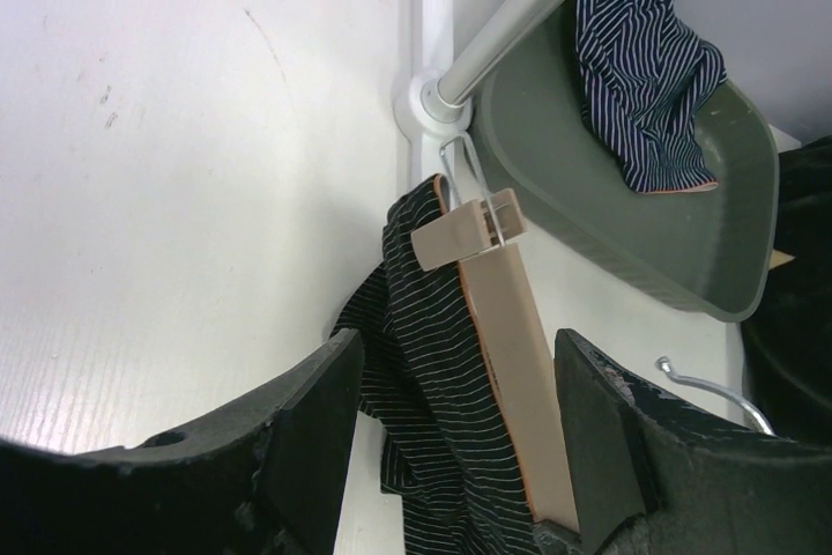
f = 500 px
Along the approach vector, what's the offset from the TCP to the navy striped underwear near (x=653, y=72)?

383 mm.

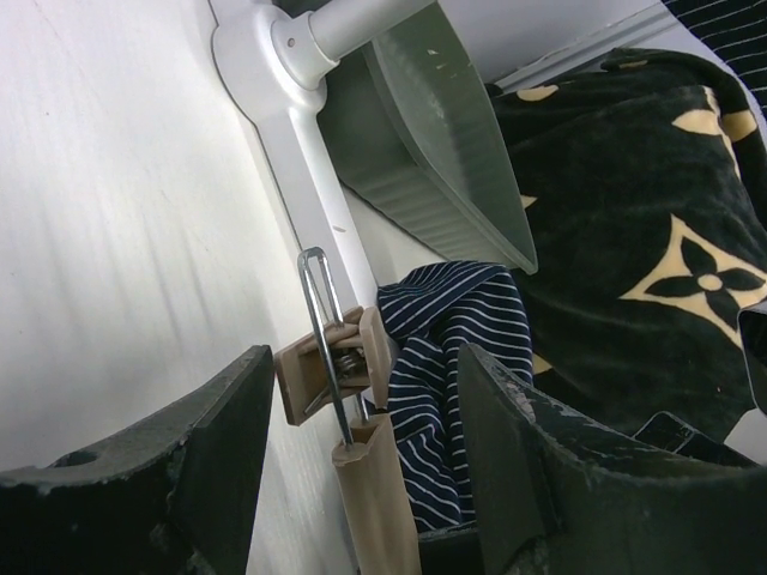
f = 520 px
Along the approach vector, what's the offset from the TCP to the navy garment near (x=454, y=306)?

83 mm.

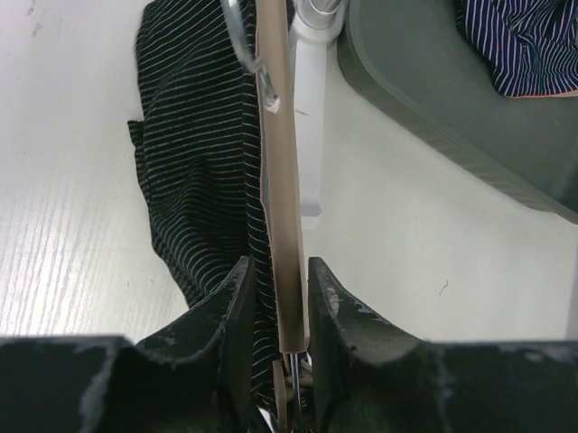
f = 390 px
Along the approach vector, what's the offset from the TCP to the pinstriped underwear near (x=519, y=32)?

320 mm.

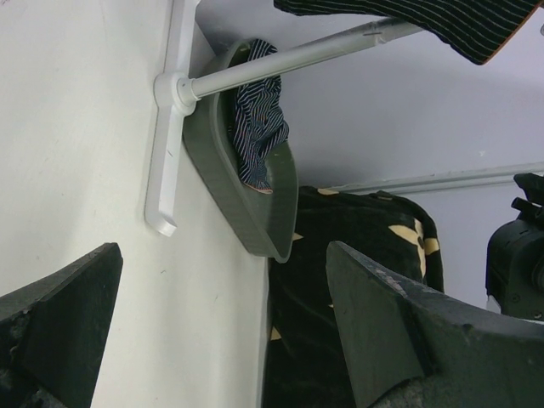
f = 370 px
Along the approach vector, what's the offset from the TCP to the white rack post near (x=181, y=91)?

315 mm.

